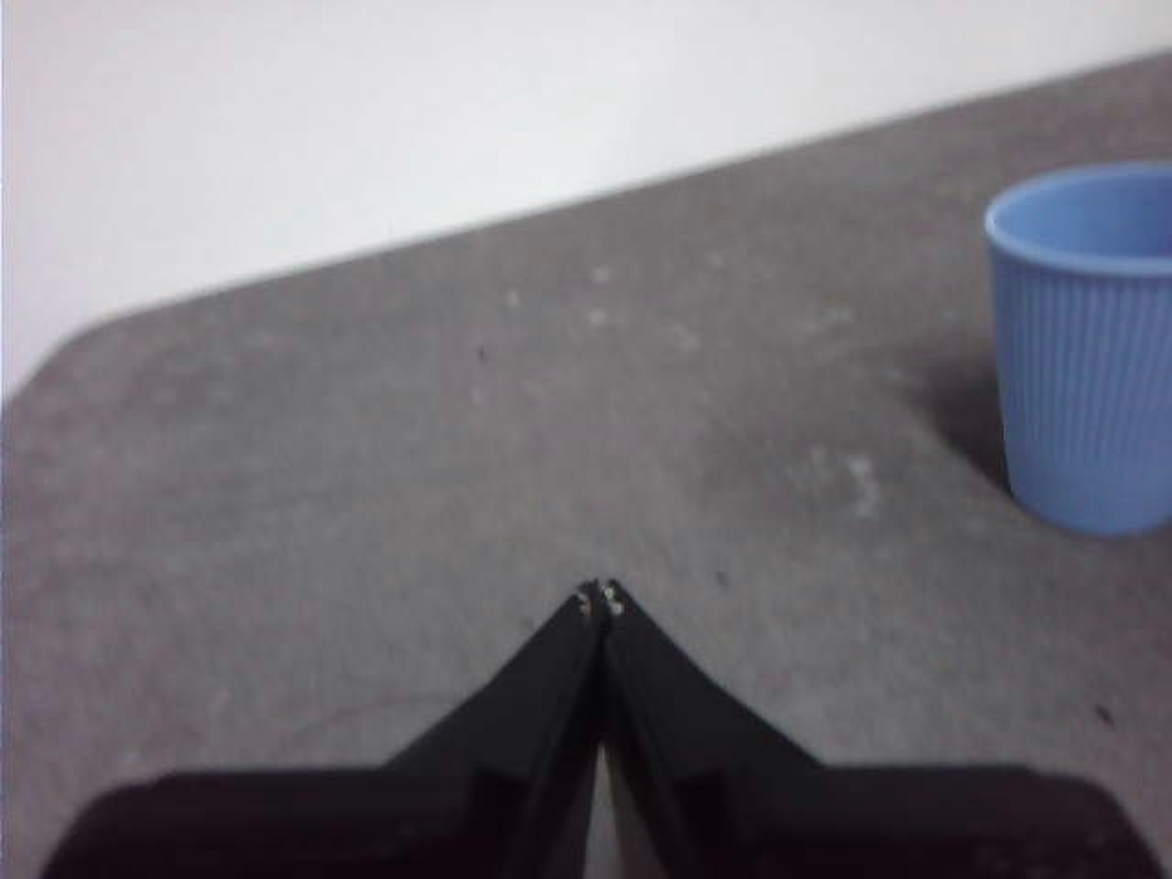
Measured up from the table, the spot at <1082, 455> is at 1.4in.
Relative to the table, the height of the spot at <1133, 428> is 1.9in.
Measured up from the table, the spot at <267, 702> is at 0.0in.
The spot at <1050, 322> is 3.3in above the table.
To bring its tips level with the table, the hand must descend 4.7in.
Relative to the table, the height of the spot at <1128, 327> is 3.4in.
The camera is 8.4in above the table.
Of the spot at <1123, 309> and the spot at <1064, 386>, the spot at <1064, 386> is lower.
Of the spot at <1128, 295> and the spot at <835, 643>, the spot at <1128, 295> is higher.
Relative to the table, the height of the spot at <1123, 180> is 4.1in.
